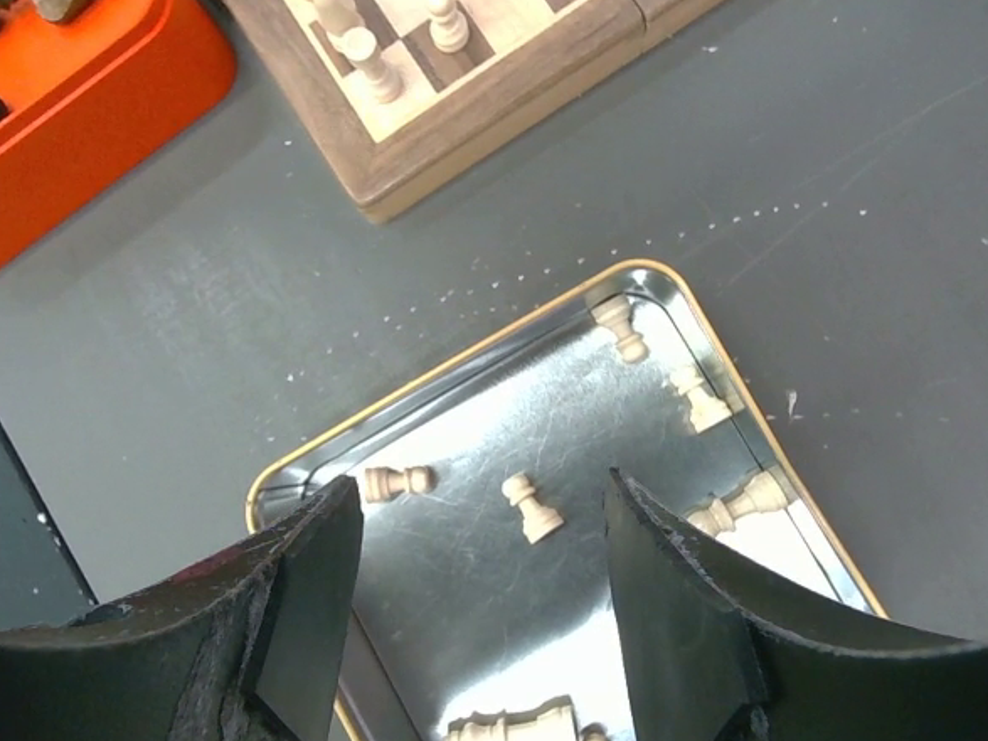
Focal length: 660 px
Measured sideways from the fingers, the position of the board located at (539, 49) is 2.1cm right.
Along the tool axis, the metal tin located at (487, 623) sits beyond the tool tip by 2.7cm.
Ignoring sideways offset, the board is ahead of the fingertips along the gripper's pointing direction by 20.8cm.
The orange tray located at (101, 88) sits 25.0cm from the gripper's fingertips.
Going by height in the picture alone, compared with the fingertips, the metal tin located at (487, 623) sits lower.
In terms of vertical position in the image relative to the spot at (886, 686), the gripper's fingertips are further up.
